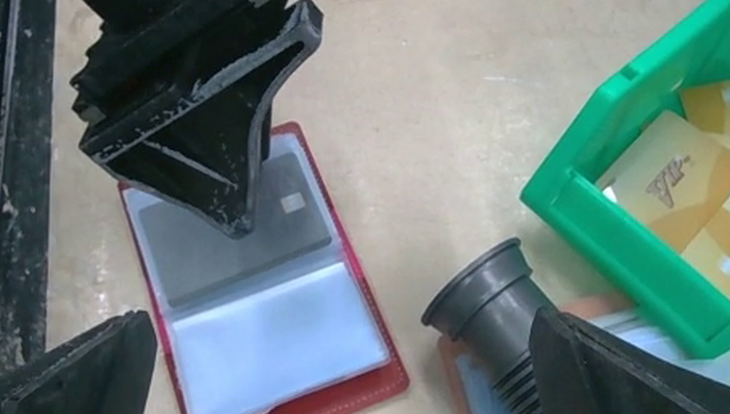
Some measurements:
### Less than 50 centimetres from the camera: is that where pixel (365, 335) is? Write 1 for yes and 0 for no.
1

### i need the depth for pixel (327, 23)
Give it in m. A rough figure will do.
Around 0.43 metres.

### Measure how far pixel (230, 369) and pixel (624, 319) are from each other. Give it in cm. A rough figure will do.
Around 18 centimetres.

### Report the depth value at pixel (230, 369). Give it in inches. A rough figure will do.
Around 13 inches.

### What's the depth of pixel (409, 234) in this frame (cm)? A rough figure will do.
Around 37 centimetres.

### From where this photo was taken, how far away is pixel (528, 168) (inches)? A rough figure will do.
Around 15 inches.

